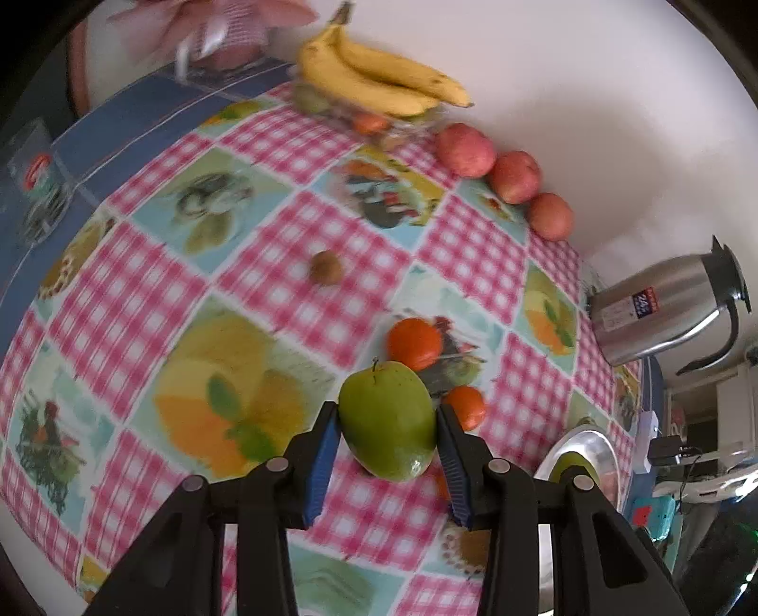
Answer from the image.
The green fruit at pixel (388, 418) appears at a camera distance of 10.3 cm.
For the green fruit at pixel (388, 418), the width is 3.8 cm.
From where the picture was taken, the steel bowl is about 26.2 cm away.
